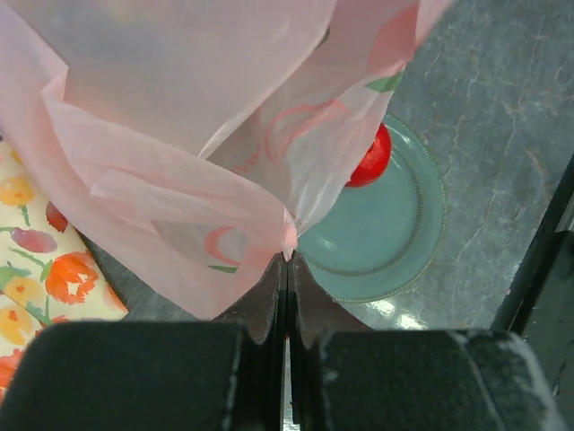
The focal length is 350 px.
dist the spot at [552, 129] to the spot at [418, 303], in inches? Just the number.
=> 12.4
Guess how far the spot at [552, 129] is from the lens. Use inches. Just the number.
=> 18.5
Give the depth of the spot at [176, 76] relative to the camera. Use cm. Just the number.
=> 30.9
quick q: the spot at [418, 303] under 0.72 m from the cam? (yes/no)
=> yes
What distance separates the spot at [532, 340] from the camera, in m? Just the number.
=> 0.403
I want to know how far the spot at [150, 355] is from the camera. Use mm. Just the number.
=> 32
